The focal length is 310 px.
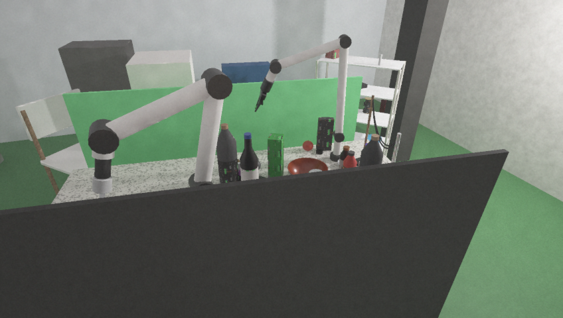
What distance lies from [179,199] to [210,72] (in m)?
0.470

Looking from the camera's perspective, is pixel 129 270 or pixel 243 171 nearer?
pixel 129 270

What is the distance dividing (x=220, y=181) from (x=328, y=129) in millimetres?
659

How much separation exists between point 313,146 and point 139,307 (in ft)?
3.692

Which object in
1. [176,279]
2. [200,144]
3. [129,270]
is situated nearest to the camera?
[129,270]

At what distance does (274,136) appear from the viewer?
1.431 meters

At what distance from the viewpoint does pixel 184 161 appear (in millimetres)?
1652

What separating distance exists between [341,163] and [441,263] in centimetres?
58.4

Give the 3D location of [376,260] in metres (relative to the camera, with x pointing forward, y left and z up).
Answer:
(1.124, -0.341, -0.364)

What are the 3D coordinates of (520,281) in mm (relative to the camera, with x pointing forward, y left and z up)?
(1875, -1433, -735)

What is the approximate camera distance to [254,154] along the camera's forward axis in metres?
1.293

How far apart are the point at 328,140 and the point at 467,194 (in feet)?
2.620

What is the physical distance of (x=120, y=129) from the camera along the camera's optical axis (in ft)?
3.301

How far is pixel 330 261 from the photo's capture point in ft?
3.509

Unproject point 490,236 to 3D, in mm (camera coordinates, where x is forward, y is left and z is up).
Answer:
(2203, -1477, -546)

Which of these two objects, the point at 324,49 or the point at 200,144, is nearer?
the point at 200,144

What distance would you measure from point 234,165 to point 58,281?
0.724m

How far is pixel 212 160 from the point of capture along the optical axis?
118.2cm

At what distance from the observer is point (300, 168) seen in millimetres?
1560

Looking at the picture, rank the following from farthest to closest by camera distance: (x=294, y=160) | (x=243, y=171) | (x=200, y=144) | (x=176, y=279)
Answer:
(x=294, y=160) > (x=243, y=171) > (x=200, y=144) > (x=176, y=279)

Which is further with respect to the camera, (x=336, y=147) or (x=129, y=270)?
(x=336, y=147)

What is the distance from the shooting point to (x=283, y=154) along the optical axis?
1.482 m

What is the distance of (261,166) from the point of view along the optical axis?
1.613 metres
